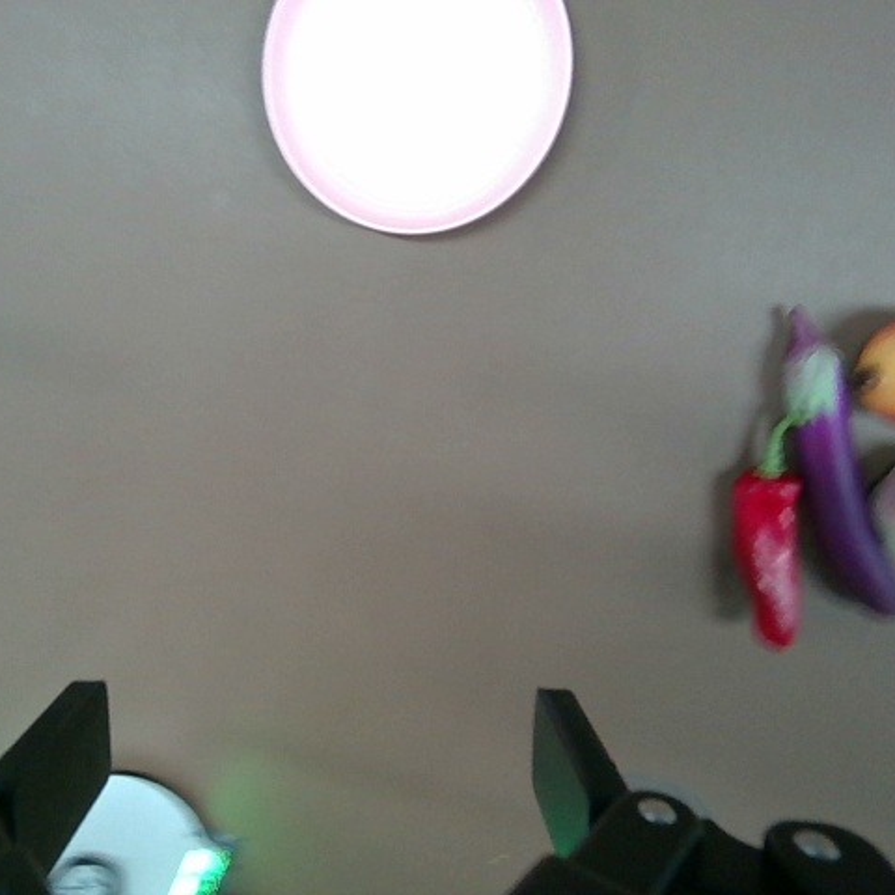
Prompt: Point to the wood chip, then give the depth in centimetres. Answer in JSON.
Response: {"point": null, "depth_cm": null}

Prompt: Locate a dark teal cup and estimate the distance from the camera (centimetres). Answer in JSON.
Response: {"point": null, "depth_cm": null}

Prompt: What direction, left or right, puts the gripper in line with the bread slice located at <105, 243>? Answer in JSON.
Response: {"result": null}

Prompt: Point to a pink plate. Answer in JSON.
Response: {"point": [418, 103]}

